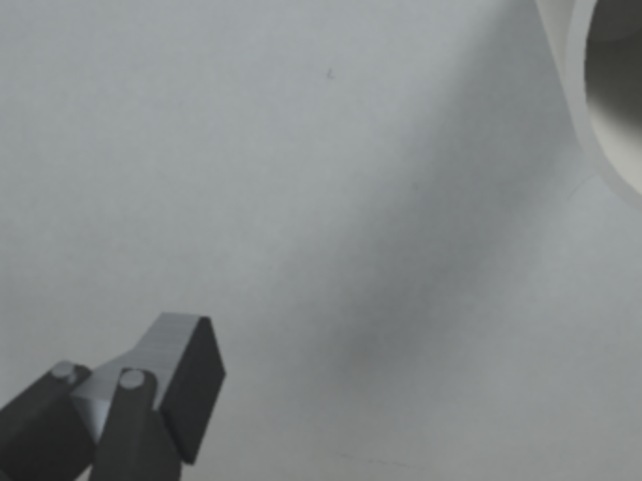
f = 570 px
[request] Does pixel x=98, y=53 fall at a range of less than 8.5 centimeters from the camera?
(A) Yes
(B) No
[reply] (B)
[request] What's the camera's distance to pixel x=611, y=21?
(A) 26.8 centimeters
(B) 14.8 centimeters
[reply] (B)
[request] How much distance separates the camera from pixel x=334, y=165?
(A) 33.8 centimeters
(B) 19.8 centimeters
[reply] (B)
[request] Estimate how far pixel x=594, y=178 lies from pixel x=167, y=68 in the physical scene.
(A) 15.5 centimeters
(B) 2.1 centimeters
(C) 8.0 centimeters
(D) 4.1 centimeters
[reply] (A)
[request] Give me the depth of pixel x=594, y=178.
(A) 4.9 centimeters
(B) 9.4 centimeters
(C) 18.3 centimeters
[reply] (C)
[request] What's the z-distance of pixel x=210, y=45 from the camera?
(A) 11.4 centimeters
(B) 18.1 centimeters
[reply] (B)
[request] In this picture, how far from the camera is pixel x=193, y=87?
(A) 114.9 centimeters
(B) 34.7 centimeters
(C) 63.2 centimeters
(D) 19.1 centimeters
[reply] (D)
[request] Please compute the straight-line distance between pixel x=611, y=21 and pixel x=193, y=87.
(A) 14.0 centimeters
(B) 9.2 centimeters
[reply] (A)
